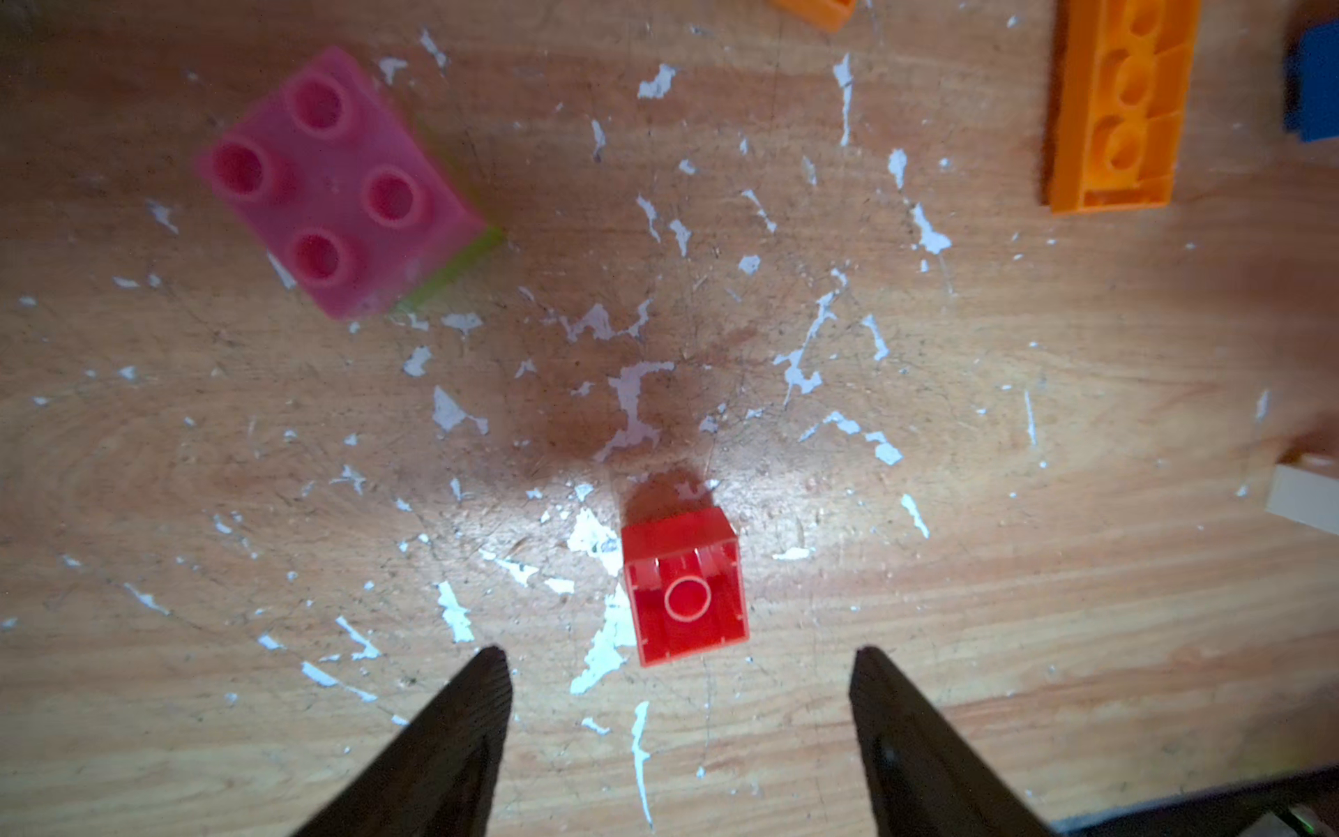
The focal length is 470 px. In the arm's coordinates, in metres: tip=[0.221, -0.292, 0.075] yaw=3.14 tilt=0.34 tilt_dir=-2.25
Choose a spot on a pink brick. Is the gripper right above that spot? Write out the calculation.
Pink brick: pixel (323, 172)
Where the gripper would land: (649, 574)
Offset right in the picture: about -0.059 m
Offset up in the picture: about 0.090 m
Picture right, in the arm's axes = (cos(yaw), sin(yaw)) = (cos(3.14), sin(3.14)) = (-1.000, 0.002)
Picture up, in the arm's axes = (-sin(yaw), cos(yaw)) = (-0.002, -1.000)
Move = offset right * picture right + offset up * picture up = -0.059 * (-1.000, 0.002) + 0.090 * (-0.002, -1.000) = (0.059, -0.090) m
Goal = tip + move = (0.221, -0.292) + (0.059, -0.090) = (0.280, -0.382) m
Length of the move = sqrt(0.059^2 + (-0.090)^2) = 0.108 m
Lined up (within 0.02 m)? 0.108 >= 0.02, so no
